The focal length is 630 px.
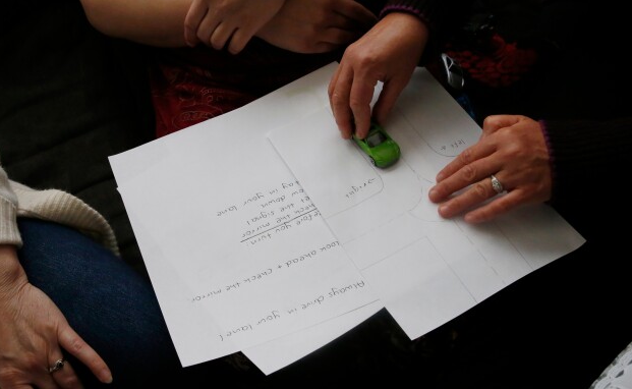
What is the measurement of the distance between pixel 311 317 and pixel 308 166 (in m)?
0.19

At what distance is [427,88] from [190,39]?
33cm

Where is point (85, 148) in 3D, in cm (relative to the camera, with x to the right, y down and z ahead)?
(-38, -8, 101)

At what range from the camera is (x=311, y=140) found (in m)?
0.78

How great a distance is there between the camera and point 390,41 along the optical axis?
29.7 inches

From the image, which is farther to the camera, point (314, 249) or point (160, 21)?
point (160, 21)

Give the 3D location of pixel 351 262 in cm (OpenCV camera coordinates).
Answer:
(4, 7, 68)

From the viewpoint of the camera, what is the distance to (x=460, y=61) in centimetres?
87

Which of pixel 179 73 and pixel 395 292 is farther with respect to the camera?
pixel 179 73

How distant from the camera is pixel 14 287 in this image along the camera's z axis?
707 mm

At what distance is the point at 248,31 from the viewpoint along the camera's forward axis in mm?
828

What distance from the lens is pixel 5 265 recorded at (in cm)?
71

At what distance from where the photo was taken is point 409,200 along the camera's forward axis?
71cm

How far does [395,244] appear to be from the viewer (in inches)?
27.0

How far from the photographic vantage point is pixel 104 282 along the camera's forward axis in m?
0.75

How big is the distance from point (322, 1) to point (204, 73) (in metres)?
0.21

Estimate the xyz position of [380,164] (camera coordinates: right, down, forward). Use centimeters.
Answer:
(7, -4, 74)

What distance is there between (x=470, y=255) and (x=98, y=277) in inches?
17.3

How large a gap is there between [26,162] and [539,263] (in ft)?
2.58

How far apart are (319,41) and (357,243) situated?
0.31 meters

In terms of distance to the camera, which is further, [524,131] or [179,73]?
[179,73]
